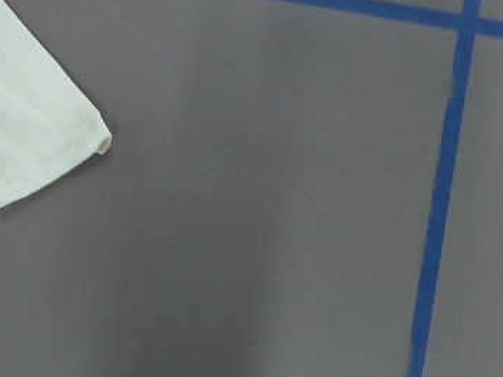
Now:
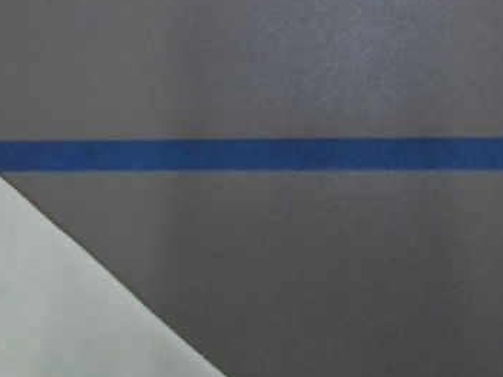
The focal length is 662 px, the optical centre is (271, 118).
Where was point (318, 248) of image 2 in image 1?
[103, 7]
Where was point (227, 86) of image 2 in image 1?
out of view
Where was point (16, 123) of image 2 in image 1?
out of view
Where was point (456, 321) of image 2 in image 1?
[156, 48]
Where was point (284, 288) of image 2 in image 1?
[84, 22]
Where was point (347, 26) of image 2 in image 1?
out of view
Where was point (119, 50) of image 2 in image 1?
out of view
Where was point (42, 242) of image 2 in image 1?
out of view
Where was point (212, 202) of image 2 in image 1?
out of view
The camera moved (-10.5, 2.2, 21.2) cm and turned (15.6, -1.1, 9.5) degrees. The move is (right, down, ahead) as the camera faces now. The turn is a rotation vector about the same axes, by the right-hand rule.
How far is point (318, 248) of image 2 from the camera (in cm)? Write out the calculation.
In image 1: (103, 7)
Lens distortion: small
Corrected for the turn = (103, 7) rotated by (-15.6, 1.1, -9.5) degrees = (116, 216)
Shift in x = 116 − 318 = -202 px
Pixels from centre = 116 − 271 = -155 px
Depth = (focal length × move right − pixels from centre × move ahead) ÷ shift = (662 × (-10.5) − (-155) × 21.2) ÷ (-202) = (-6951 − (-3286)) ÷ (-202) = -3665 ÷ (-202) = 18.1 cm
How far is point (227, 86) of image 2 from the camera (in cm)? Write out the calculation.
In image 1: out of view, so can't triangulate
Depth by eye ≈ 20.5 cm
